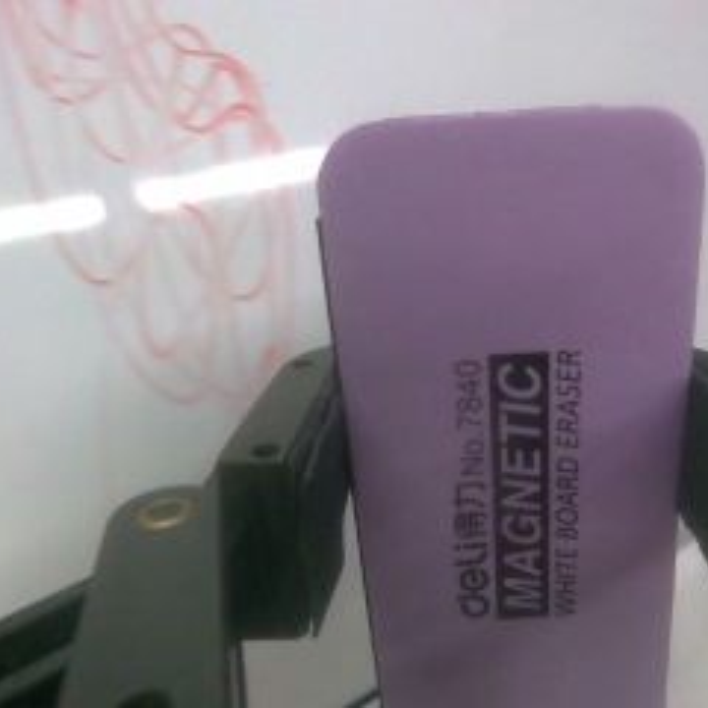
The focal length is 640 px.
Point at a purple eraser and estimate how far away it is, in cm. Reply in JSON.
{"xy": [511, 219], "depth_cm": 7.9}
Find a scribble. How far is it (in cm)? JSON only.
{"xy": [137, 107], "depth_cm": 15.9}
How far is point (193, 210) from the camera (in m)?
0.16
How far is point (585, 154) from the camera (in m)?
0.08
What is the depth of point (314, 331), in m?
0.18
